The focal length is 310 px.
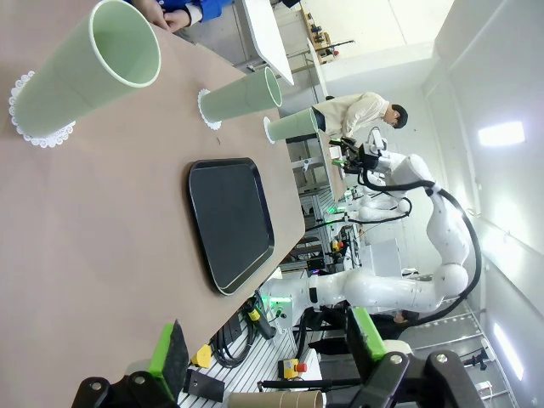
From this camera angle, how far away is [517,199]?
2154mm

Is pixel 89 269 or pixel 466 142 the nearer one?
pixel 89 269

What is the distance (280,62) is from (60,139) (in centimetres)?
146.8

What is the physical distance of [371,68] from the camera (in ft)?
12.420

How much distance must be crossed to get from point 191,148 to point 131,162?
0.172 meters

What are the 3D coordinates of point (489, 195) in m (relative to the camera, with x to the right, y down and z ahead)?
(2.431, -0.151, 2.774)

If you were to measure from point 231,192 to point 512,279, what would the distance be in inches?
119.73

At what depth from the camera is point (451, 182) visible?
153.53 inches

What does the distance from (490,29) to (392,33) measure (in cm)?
233.9

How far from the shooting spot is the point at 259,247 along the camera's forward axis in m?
0.771

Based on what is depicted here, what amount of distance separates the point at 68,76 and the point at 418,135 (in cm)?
491.8

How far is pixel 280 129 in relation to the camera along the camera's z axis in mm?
1013

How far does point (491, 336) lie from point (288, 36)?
5039 mm

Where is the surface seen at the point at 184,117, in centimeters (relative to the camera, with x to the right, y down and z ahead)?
(-15.8, -17.5, 55.4)

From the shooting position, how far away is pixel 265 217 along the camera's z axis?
844mm

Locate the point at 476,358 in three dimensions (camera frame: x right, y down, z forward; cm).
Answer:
(51.5, 36.7, 57.3)

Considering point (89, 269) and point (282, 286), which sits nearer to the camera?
point (89, 269)

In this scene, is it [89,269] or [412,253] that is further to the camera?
[412,253]

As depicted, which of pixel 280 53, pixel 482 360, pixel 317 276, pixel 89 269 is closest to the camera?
pixel 89 269

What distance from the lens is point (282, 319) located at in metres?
1.077

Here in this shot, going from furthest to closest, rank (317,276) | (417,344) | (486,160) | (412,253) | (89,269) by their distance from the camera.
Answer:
(412,253) → (417,344) → (486,160) → (317,276) → (89,269)

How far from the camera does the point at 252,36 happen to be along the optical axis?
1208 millimetres

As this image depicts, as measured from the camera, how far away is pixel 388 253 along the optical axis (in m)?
2.487
